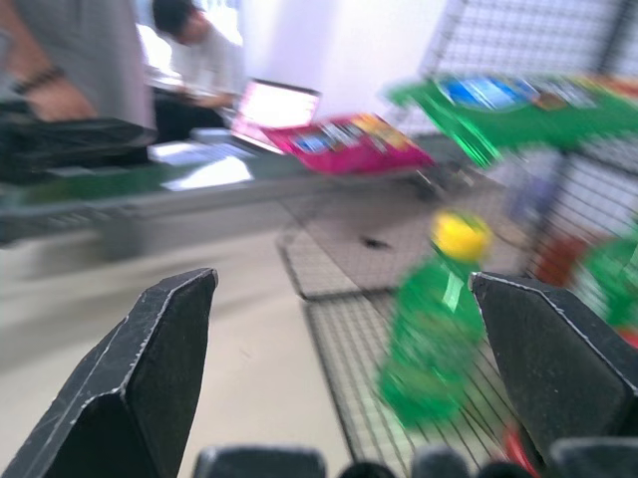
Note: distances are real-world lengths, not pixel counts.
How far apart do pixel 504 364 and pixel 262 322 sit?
0.307m

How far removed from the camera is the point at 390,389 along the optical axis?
0.291m

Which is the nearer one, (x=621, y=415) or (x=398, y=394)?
(x=621, y=415)

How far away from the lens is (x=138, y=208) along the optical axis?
1.437 feet

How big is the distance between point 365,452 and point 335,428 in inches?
1.07

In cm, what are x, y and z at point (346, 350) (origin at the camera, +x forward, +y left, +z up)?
(34.9, -2.8, -9.8)

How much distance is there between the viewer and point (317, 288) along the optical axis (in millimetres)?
417

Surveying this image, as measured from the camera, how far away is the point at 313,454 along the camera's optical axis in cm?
5.3

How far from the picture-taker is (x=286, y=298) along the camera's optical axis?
1.339 feet

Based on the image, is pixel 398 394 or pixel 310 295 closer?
pixel 398 394

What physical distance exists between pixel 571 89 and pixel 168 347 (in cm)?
27.6

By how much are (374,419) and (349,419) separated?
0.018m

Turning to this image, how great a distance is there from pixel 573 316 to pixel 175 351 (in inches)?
2.88

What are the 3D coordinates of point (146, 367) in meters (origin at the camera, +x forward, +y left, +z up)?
(0.062, 0.027, -0.020)

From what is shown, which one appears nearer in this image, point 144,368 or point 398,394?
point 144,368

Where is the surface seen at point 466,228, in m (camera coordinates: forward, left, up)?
(0.225, -0.087, 0.007)

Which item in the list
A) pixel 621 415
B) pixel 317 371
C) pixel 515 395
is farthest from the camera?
pixel 317 371

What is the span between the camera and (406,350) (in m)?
0.260

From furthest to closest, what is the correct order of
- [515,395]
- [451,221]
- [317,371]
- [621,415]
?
[317,371] > [451,221] > [515,395] > [621,415]

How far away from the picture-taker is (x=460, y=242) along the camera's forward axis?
0.225m

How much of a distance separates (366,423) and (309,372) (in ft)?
0.210

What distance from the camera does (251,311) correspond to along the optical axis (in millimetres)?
388

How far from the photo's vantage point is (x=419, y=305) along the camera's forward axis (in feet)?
0.797
